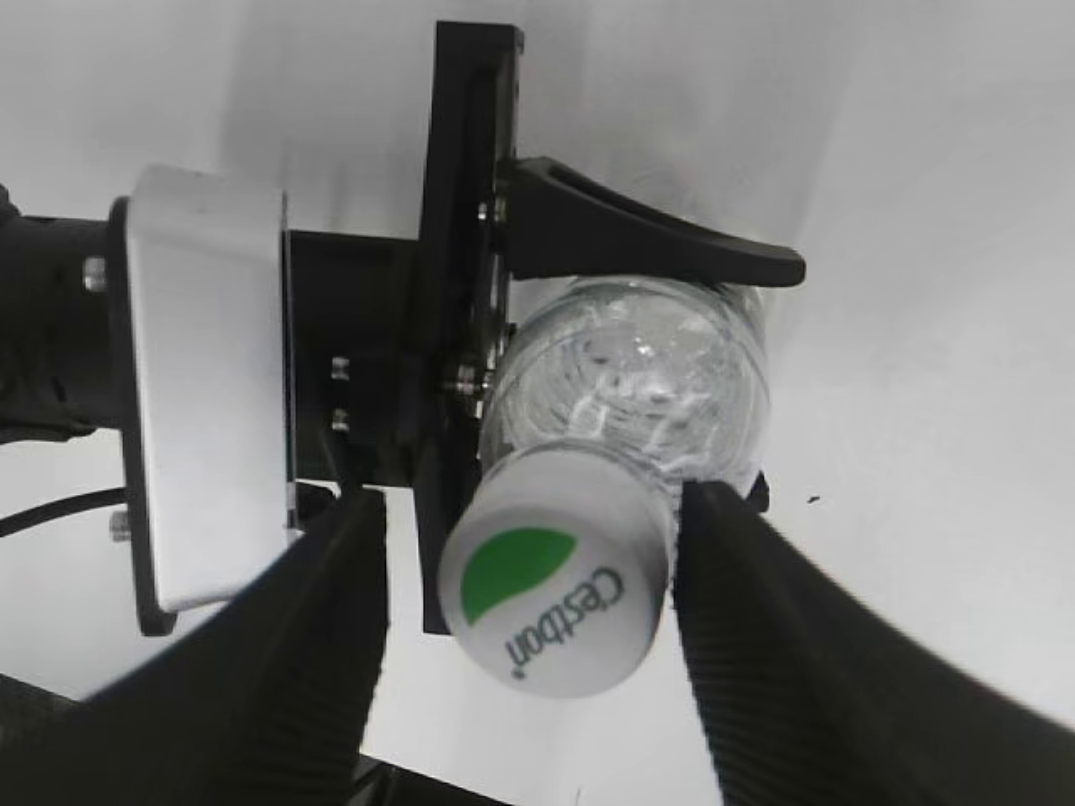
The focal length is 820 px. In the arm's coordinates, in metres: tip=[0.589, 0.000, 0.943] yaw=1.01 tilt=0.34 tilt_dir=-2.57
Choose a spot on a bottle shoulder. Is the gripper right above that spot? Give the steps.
Bottle shoulder: pixel (630, 380)
Spot straight below the gripper: (533, 544)
Error right in the image ≈ 0.005 m
Error up in the image ≈ 0.011 m
Image right, in the arm's axes = (cos(yaw), sin(yaw)) = (cos(1.01), sin(1.01)) = (0.532, 0.847)
Image up, in the arm's axes = (-sin(yaw), cos(yaw)) = (-0.847, 0.532)
Move = error right × image right + error up × image up = 0.005 × (0.532, 0.847) + 0.011 × (-0.847, 0.532) = (-0.007, 0.010) m
Target = tip + move = (0.589, 0.000) + (-0.007, 0.010) = (0.582, 0.010) m
Length of the move = √((-0.007)² + 0.010²) = 0.012 m
Lined up (within 0.02 m)? 0.012 < 0.02, so yes
